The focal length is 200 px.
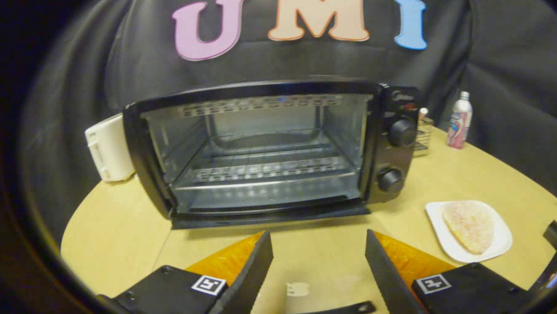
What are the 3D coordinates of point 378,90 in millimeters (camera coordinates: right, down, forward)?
(102, -82, 183)

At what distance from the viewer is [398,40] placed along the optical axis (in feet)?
1.788

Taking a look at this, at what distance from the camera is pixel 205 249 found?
0.226 m

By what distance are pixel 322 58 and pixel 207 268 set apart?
716 mm

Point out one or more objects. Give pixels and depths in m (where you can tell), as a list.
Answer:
- small wire basket (422, 136)
- black toaster oven (270, 151): 0.406 m
- white appliance (108, 148)
- round wooden table (111, 234)
- food (470, 227): 0.170 m
- white square plate (497, 244)

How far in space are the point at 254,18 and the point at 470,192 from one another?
0.840 meters

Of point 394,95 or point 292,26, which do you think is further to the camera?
point 292,26

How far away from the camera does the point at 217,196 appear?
27.6 centimetres

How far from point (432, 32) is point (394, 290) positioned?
0.994 meters

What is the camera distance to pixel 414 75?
61.6 cm

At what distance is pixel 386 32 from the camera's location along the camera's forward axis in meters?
0.533

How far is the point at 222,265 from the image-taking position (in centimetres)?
9.7

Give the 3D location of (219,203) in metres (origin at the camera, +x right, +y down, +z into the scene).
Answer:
(-0.086, 0.074, 0.274)

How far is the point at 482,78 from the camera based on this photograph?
49.9 centimetres

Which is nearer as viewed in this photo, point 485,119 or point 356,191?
point 356,191

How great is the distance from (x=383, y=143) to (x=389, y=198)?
111 mm

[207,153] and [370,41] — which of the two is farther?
[370,41]

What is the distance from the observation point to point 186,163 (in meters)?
0.297
